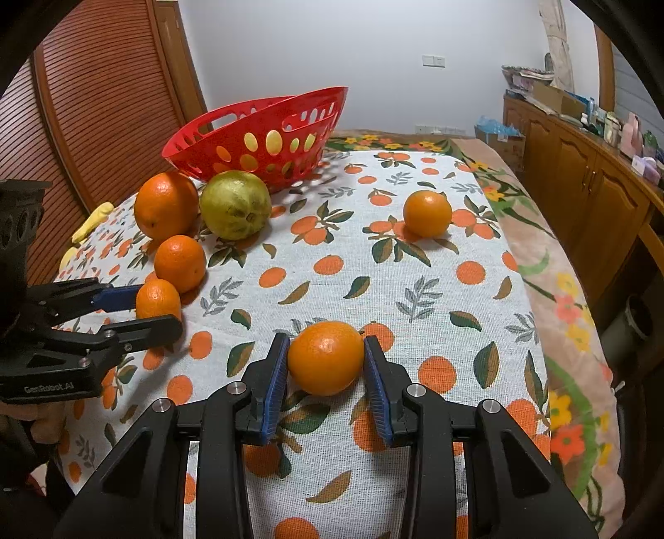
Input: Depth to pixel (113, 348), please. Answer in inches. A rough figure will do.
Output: 4
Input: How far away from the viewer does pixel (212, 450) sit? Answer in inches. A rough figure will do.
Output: 2
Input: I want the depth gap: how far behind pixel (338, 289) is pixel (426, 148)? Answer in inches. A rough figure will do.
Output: 33
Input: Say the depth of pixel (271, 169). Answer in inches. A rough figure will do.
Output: 9
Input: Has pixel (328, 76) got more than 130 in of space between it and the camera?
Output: no
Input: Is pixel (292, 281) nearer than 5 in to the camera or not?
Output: no
